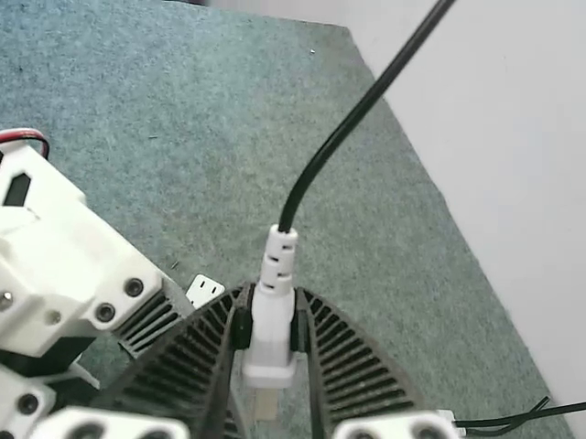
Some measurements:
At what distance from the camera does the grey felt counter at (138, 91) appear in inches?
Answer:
19.7
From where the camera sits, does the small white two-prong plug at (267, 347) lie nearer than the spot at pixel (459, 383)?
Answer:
yes
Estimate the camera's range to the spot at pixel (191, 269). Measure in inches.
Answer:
16.1
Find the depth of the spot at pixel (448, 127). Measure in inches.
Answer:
23.6
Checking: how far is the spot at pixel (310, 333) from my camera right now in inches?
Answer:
4.4
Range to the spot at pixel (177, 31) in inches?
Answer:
22.9
